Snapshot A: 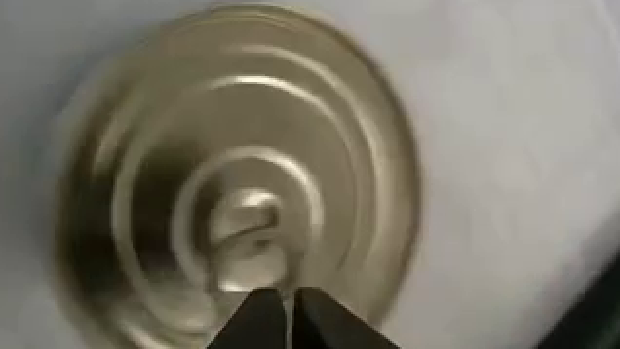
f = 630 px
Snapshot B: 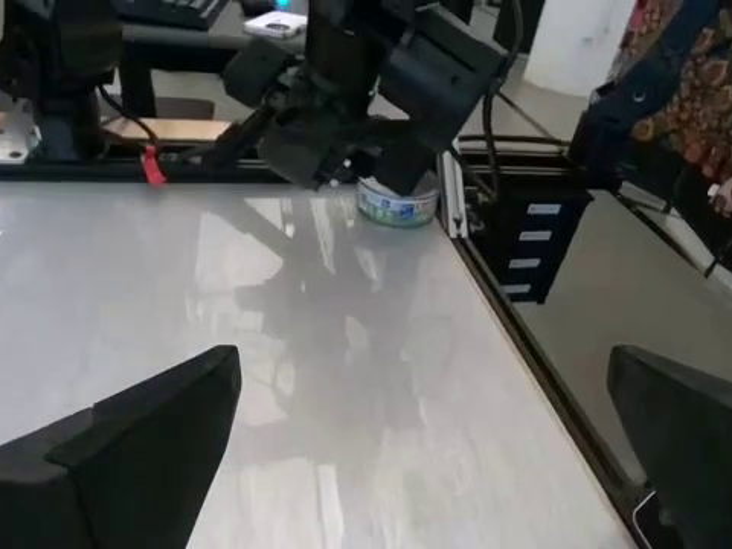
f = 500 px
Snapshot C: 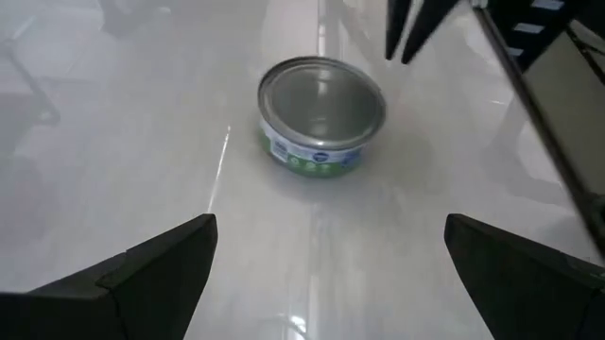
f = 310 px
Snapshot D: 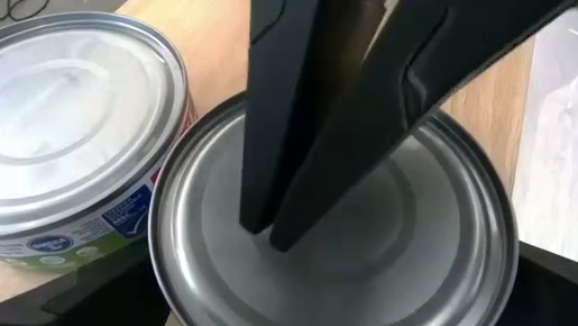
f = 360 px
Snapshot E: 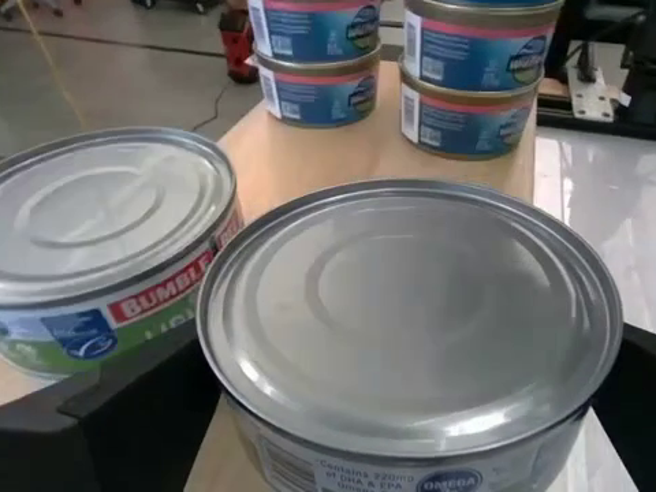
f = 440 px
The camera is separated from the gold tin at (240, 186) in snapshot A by 0.156 metres.
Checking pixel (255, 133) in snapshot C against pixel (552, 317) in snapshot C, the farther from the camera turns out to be pixel (255, 133) in snapshot C.
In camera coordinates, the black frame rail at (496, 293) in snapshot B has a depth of 0.426 metres.
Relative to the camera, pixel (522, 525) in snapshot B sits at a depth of 0.261 metres.
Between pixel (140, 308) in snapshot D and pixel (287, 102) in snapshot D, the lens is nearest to pixel (287, 102) in snapshot D.
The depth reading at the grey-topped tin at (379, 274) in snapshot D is 0.073 metres.
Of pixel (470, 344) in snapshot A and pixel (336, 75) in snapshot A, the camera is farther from pixel (470, 344) in snapshot A.
